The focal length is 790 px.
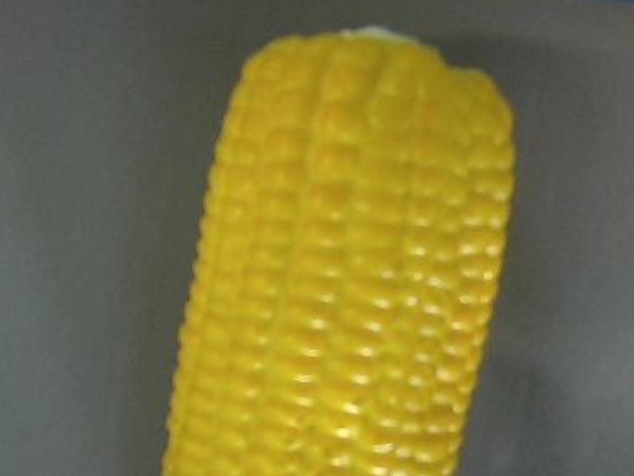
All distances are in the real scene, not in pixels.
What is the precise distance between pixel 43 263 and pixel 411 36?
88 millimetres

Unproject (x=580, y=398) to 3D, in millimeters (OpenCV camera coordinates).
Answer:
(54, 33, 164)

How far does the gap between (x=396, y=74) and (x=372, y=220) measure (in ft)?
0.075

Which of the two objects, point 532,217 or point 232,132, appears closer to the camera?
point 232,132

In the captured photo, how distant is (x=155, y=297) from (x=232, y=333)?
44mm

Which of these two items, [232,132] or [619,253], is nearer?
[232,132]

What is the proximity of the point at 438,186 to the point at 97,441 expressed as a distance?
0.092m

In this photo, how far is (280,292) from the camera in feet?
0.395

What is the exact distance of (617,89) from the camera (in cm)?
16.1

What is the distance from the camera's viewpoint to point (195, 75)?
0.160m

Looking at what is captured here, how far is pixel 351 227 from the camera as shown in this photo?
11.9 cm

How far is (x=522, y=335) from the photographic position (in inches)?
6.42

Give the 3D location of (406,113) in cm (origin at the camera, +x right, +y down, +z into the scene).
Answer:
(1.3, -1.9, 12.0)

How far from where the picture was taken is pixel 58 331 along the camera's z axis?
16.2 centimetres

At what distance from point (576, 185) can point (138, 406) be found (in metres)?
0.101

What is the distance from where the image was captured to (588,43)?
161 millimetres

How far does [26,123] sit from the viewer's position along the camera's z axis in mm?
160

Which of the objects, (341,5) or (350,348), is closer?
(350,348)

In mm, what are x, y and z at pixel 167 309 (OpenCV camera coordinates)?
(-31, 15, 162)

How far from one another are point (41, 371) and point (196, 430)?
2.07 inches

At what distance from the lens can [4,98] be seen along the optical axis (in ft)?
0.525
